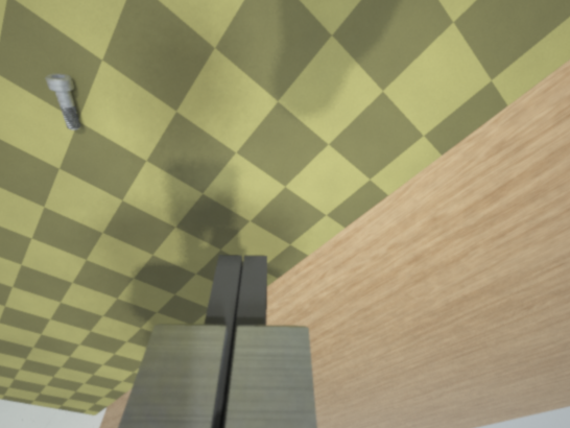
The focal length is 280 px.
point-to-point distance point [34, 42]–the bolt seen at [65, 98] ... 0.9 in.
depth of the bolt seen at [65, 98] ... 4.8 in.
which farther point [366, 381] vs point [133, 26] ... Point [366, 381].
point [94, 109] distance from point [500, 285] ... 73.8 in.
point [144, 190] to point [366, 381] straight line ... 104.5 in.
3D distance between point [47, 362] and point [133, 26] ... 14.4 in.
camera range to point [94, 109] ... 5.2 in.
